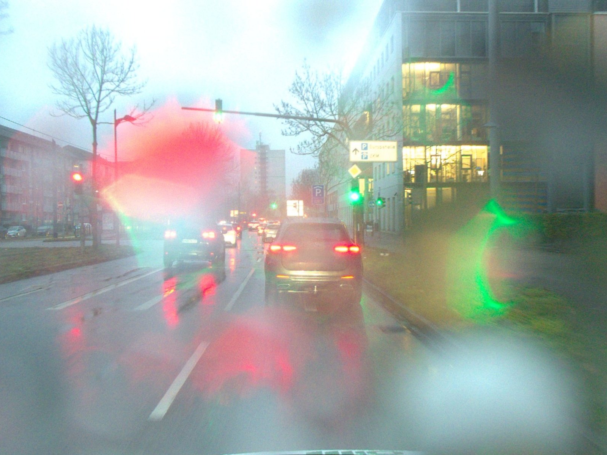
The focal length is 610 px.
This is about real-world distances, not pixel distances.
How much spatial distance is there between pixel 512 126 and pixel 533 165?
148 inches

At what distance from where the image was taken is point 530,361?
19.2ft

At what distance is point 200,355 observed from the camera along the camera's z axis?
6.99 m

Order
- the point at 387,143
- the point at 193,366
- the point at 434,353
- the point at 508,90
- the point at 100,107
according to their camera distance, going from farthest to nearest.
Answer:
the point at 508,90 > the point at 100,107 > the point at 387,143 > the point at 434,353 > the point at 193,366

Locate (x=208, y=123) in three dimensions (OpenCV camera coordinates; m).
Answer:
(-10.05, -10.51, 65.22)

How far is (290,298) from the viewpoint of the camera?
10.6 meters

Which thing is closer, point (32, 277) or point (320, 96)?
point (32, 277)

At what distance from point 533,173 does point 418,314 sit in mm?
47755

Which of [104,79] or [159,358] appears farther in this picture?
[104,79]

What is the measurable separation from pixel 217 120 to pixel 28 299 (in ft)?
45.2

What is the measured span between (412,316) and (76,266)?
13.8 m

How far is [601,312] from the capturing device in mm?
8490

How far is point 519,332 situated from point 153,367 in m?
4.18

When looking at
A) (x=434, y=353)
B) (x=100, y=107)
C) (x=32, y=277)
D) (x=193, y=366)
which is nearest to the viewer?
(x=193, y=366)

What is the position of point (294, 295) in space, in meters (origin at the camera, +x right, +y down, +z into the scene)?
(-0.15, 1.13, 10.65)

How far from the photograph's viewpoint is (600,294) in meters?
11.3

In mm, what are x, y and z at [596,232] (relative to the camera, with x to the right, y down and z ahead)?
(10981, 186, 22641)

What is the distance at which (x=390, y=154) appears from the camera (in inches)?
982

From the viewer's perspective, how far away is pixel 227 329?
8812 mm

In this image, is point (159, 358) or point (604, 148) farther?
point (604, 148)

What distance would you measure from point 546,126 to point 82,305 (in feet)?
164

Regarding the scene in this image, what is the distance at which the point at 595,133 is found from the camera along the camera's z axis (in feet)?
175

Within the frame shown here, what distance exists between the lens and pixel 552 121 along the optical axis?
4826cm
